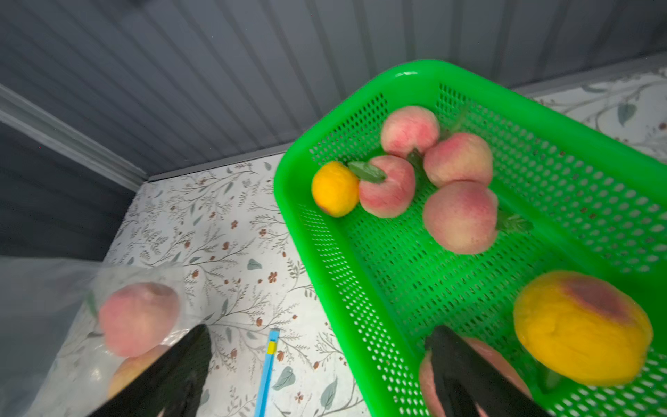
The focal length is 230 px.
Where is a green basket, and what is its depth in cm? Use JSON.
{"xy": [289, 203], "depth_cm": 29.0}
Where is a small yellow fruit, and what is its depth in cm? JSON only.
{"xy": [334, 190], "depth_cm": 29.8}
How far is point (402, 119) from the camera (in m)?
0.30
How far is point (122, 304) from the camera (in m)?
0.24
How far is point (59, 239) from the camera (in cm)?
54.8
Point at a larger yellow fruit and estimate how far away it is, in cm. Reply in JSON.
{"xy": [581, 325], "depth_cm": 16.2}
